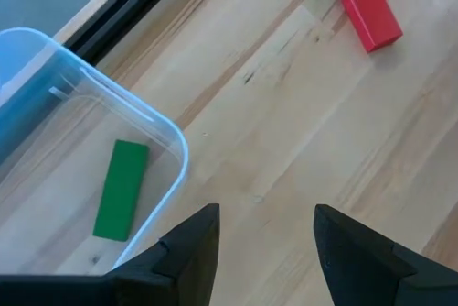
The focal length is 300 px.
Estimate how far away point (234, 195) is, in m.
0.253
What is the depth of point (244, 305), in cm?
24.5
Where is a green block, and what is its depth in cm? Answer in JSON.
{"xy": [116, 214], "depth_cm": 23.1}
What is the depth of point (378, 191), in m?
0.260
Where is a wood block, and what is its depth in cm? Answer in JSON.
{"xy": [376, 24], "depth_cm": 26.0}
